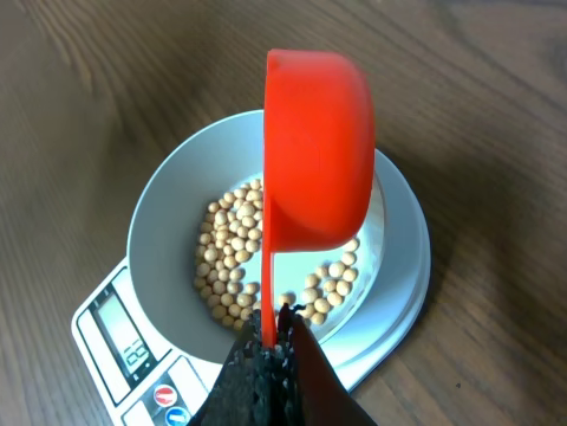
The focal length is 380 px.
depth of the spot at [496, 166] 23.6 cm
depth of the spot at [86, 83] 37.7 cm
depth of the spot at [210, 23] 36.1 cm
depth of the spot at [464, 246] 22.3 cm
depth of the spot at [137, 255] 18.1 cm
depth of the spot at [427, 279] 20.3 cm
